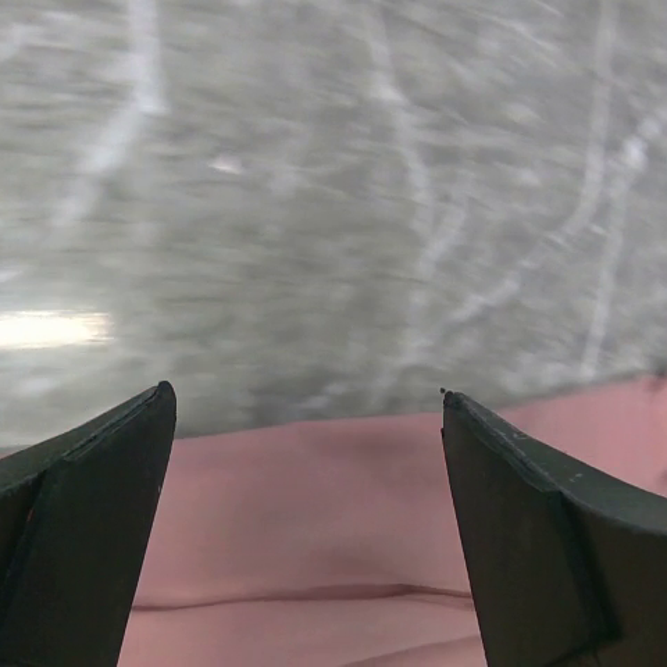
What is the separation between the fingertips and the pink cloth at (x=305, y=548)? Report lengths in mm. 114
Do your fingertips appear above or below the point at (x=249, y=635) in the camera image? above
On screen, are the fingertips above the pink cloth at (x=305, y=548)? yes
